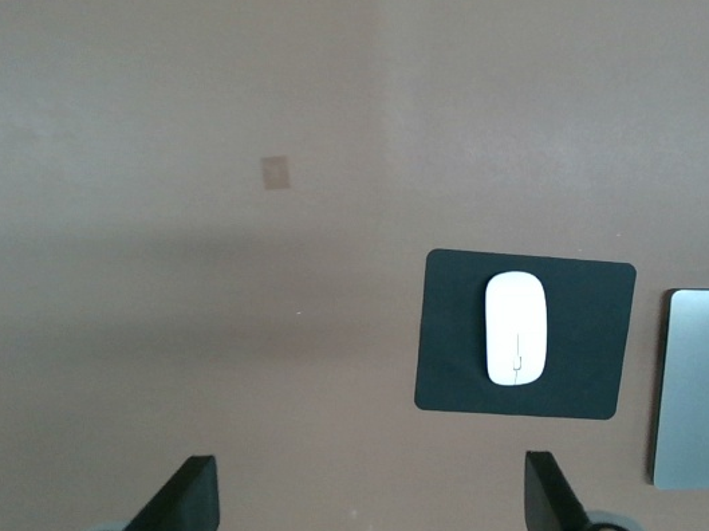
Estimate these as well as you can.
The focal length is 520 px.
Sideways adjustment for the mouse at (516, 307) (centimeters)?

Around 11.5 cm right.

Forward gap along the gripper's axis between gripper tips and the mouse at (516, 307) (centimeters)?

Looks like 33.2 cm.

